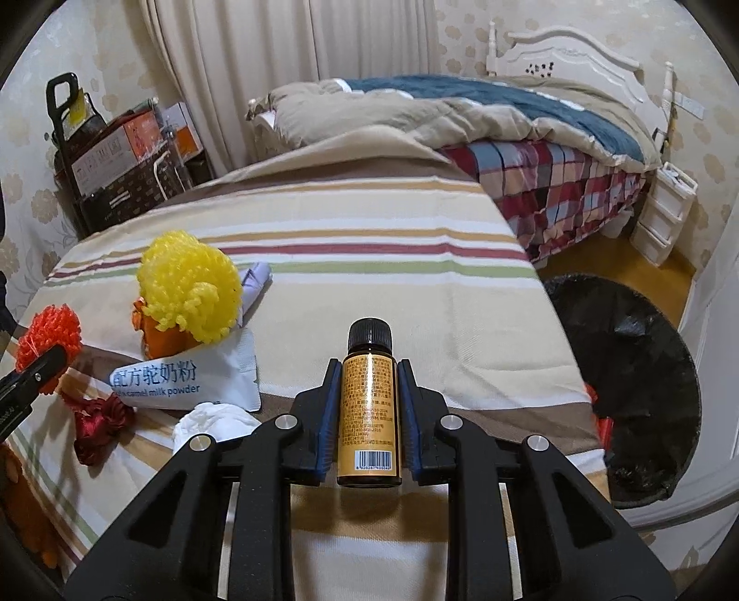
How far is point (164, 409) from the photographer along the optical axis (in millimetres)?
129

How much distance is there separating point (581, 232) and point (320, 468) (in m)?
1.099

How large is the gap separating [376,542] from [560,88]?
213.5 centimetres

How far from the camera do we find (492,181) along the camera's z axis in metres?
0.467

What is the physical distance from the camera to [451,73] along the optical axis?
1874mm

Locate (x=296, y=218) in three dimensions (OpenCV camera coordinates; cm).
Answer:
(-7.0, -7.5, 25.4)

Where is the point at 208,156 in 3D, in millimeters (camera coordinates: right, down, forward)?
(-1049, -915, 1452)

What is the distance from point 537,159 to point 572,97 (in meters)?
1.301

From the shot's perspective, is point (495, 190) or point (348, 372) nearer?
point (348, 372)

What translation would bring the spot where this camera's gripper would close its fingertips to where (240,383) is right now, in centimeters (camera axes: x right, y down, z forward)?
(-6.7, 0.7, 0.1)

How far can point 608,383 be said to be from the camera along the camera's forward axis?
0.264 metres

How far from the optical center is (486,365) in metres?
0.137

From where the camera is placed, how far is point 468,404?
12.4cm

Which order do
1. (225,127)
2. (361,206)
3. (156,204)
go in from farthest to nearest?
(225,127)
(156,204)
(361,206)

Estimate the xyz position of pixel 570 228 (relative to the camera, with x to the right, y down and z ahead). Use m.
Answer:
(0.641, -0.226, 0.731)

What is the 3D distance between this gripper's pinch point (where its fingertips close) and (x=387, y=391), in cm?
2.6

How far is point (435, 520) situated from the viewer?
0.089 m

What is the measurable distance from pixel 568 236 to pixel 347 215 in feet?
2.788

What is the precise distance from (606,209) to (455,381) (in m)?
1.183

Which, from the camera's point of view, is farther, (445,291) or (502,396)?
(445,291)

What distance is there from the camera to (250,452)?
0.204ft

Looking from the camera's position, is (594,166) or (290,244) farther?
(594,166)

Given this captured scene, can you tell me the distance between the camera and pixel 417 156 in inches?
11.66

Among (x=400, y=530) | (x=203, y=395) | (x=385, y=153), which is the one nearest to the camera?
(x=400, y=530)

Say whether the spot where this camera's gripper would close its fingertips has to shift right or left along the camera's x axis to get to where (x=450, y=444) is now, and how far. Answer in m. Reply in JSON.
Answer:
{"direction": "right", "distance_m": 0.022}

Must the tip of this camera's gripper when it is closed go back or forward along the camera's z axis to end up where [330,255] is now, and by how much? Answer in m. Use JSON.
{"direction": "forward", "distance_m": 0.081}

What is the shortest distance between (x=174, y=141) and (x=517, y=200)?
5.373 feet
